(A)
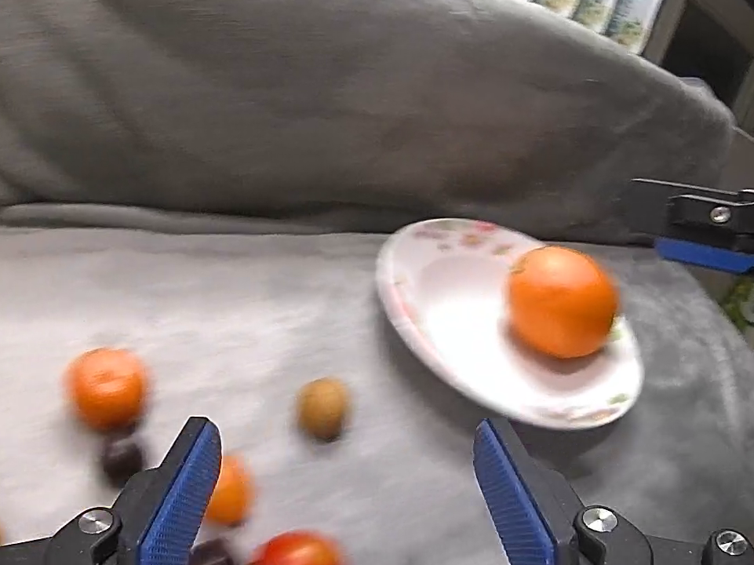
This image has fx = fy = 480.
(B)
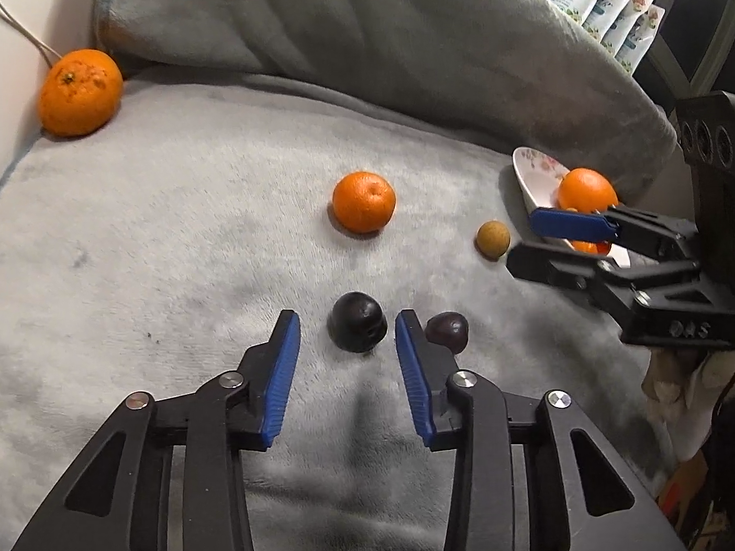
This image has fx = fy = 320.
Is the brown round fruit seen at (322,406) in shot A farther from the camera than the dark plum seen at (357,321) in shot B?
Yes
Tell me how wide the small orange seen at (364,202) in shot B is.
3.7 cm
